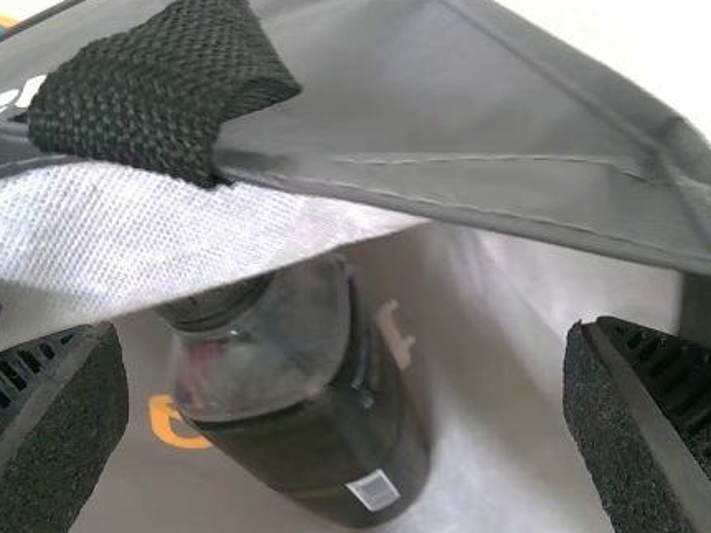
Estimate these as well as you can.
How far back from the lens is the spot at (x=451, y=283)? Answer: The spot at (x=451, y=283) sits about 35.0 cm away.
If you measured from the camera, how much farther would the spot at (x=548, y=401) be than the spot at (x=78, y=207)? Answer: Something like 17.1 cm.
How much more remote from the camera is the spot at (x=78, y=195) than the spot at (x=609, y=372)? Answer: Around 3.4 cm, I think.
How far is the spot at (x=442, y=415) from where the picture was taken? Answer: The spot at (x=442, y=415) sits about 31.1 cm away.
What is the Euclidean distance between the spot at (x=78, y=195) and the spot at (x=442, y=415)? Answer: Looks like 22.5 cm.
